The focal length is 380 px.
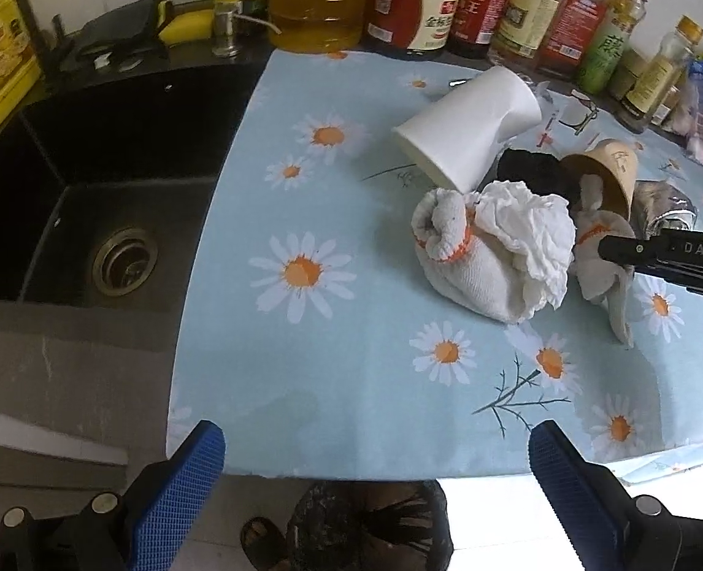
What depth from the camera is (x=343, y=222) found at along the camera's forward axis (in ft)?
0.85

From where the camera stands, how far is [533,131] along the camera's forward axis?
0.34m

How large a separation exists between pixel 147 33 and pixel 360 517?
2.726 ft

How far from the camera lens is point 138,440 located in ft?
0.60

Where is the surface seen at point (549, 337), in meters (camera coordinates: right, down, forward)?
(0.134, 0.034, 0.230)

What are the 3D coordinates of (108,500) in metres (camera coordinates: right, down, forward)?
(-0.058, 0.048, 0.065)

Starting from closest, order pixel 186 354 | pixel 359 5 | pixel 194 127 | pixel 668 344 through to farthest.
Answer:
pixel 186 354, pixel 668 344, pixel 359 5, pixel 194 127

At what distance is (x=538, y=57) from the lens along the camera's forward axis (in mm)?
375

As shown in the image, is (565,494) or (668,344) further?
(668,344)

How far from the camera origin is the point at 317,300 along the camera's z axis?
23.1 centimetres

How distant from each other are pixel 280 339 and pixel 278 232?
0.08 meters

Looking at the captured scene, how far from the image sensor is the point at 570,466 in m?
0.08

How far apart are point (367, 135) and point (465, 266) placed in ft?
0.54

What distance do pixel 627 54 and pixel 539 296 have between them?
467 mm

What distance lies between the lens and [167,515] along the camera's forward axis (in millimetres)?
70

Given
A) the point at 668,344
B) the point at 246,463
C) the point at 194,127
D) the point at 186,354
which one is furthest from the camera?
the point at 194,127

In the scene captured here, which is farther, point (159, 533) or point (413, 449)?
point (413, 449)

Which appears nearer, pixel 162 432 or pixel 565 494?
pixel 565 494

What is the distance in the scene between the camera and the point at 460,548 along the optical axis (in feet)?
2.79

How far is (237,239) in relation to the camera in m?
0.25

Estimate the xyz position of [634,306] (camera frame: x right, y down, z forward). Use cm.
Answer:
(23.2, 1.2, 24.9)

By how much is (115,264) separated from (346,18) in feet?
1.41

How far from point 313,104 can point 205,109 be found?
6.81 inches
